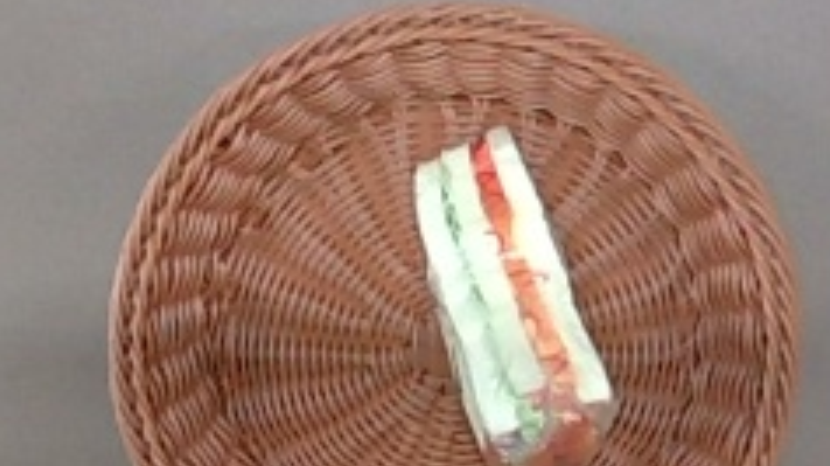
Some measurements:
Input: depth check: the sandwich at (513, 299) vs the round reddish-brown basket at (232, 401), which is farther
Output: The round reddish-brown basket
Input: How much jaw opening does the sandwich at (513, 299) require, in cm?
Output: About 5.3 cm
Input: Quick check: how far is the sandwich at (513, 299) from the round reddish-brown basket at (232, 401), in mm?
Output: About 162 mm
